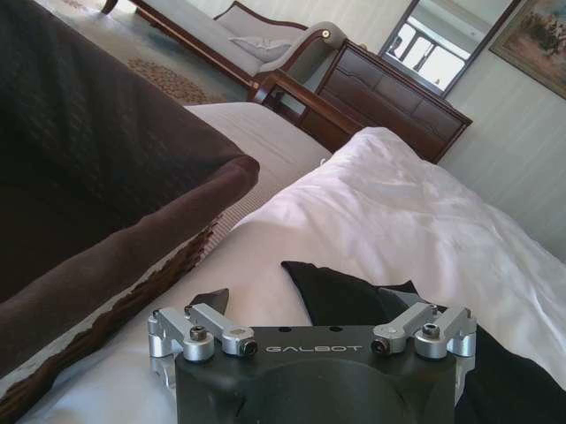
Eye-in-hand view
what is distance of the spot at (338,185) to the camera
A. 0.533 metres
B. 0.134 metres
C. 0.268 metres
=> A
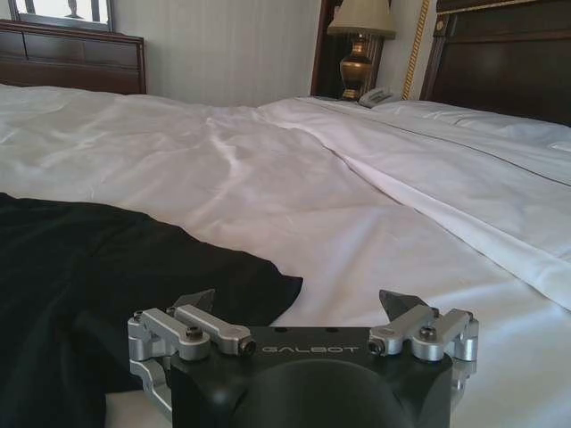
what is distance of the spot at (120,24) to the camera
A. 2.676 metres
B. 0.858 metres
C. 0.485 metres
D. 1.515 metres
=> A
